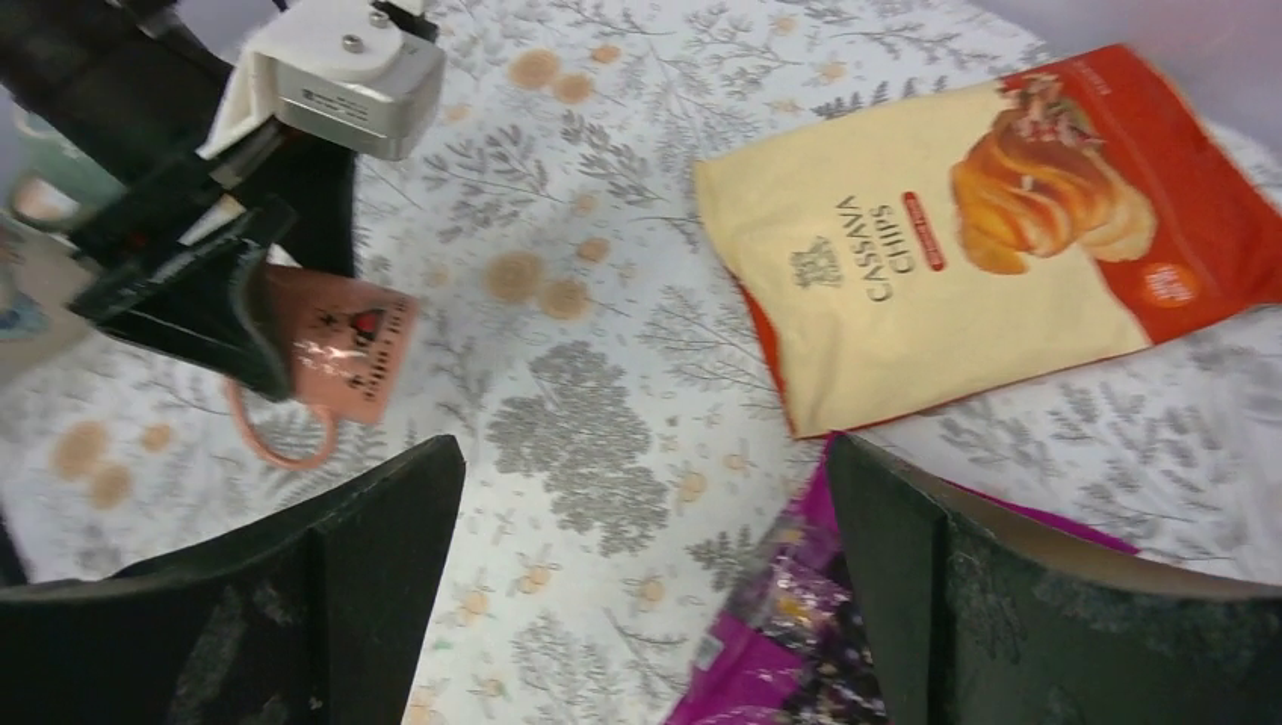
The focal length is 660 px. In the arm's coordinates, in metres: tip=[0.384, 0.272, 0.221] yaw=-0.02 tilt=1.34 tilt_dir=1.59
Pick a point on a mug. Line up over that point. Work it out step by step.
Mug: at (345, 320)
Spot straight below the gripper: (699, 583)
Gap right in the image ≈ -0.150 m
Gap up in the image ≈ 0.100 m
Image right, in the arm's axes = (cos(yaw), sin(yaw)) = (cos(-0.02), sin(-0.02)) = (1.000, -0.020)
Image up, in the arm's axes = (-sin(yaw), cos(yaw)) = (0.020, 1.000)
Move = gap right × image right + gap up × image up = -0.150 × (1.000, -0.020) + 0.100 × (0.020, 1.000) = (-0.148, 0.103) m
Target = tip + move = (0.384, 0.272) + (-0.148, 0.103) = (0.236, 0.375) m
Distance to move = √((-0.148)² + 0.103²) = 0.180 m
Lined up already (within 0.02 m)? 0.180 ≥ 0.02, so no
